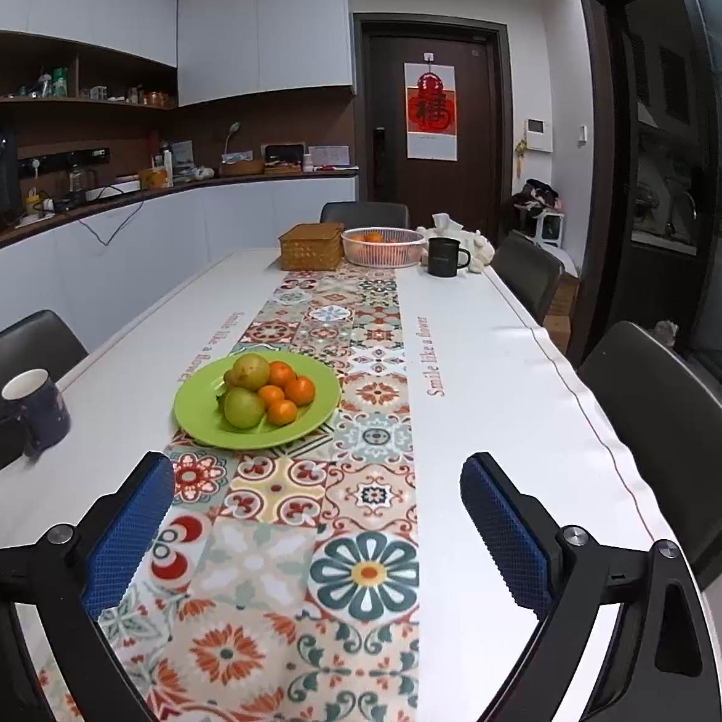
1. To centre the dark mug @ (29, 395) by extending the frame, which side should I extend, left or right?
left
2. If the camera image is displayed rotated a half-turn, which side, left or right, would the dark mug be on relative to the larger green fruit @ (242, 406)?
right
